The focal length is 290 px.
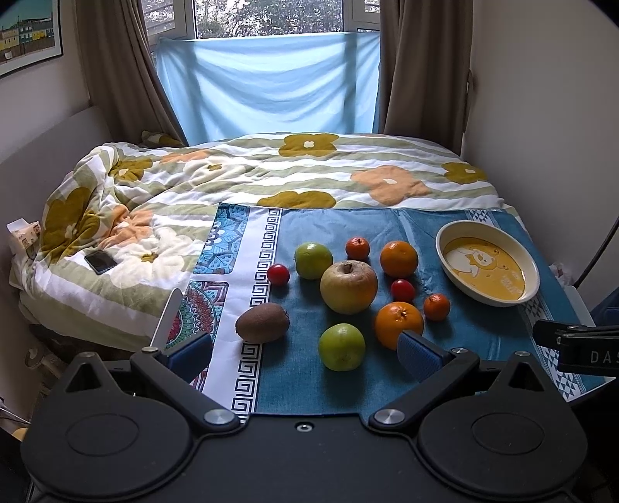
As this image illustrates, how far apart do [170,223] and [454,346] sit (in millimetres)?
898

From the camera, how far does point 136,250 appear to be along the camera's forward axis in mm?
796

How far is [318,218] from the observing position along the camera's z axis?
53.8 centimetres

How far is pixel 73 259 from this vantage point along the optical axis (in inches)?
28.54

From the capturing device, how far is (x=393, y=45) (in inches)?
45.09

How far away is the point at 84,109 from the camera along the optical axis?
1066 millimetres

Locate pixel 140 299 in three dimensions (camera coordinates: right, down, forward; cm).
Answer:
(-41.5, 8.0, 64.4)

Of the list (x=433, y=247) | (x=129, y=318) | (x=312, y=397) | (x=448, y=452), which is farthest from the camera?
(x=129, y=318)

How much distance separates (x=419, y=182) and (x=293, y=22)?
1156 mm

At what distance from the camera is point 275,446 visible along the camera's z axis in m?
0.053

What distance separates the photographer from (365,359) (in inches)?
12.87

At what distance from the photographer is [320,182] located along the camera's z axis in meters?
1.012

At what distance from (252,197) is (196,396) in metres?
0.956

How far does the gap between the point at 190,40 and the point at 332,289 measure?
5.626ft

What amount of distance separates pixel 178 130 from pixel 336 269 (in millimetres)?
1662

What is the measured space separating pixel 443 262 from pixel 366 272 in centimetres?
14.0

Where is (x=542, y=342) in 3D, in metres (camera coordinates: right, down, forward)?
(0.171, 0.054, 0.150)

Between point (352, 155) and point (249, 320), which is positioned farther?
point (352, 155)

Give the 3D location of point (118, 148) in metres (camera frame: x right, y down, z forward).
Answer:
(-0.981, -0.628, 1.194)

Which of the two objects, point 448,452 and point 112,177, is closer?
point 448,452

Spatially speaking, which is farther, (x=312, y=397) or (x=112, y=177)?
(x=112, y=177)

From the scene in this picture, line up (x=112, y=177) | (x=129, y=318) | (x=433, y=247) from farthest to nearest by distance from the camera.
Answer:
(x=112, y=177) → (x=129, y=318) → (x=433, y=247)

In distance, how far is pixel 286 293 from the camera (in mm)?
408
